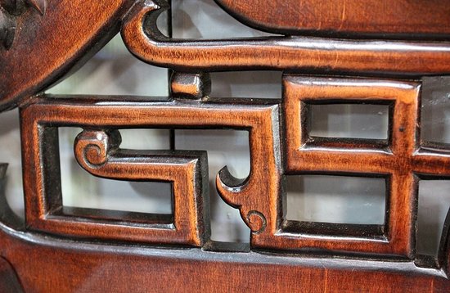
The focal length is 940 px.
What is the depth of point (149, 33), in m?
0.601
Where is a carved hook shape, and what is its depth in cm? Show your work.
Position in the image: (96, 146)
Opposite edges: (76, 156), (119, 135)
Apparent size = √((119 - 76)² + (156 - 135)²) = 48 px
Real size ≈ 3.2 cm
Distance from the camera = focal length × real size / apparent size = 940 × 3.2 / 48 = 62.7 cm
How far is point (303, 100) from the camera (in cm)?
58.5
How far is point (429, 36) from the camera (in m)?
0.565
